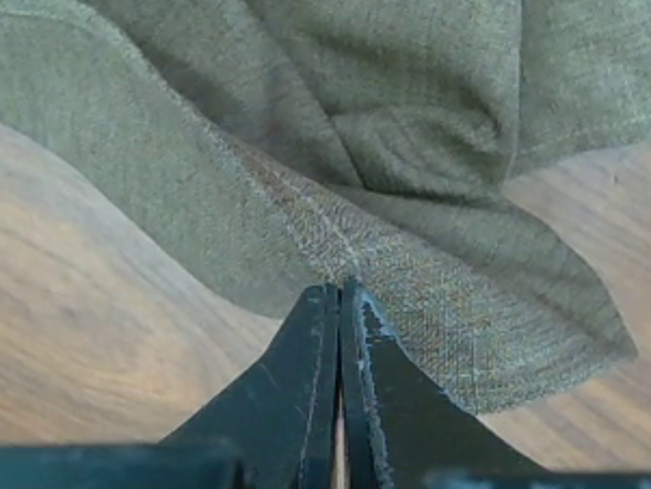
**Question:** camera to pixel 440,20 distance pls
(in mm)
**Answer:** 273

**Question:** distance from camera to pixel 238,362 in mm?
**Answer:** 330

**Question:** Quick one: pixel 254,390 or pixel 636,40, which is farther out from the camera?
**Answer:** pixel 636,40

**Question:** Measure the straight-line distance from pixel 238,362 to pixel 254,390. (in mm)
**Answer:** 235

**Question:** Estimate the distance from the camera to pixel 647,228. (in mm)
**Answer:** 313

**Question:** Which is the closer of the two, pixel 379,414 or pixel 256,98?
**Answer:** pixel 379,414

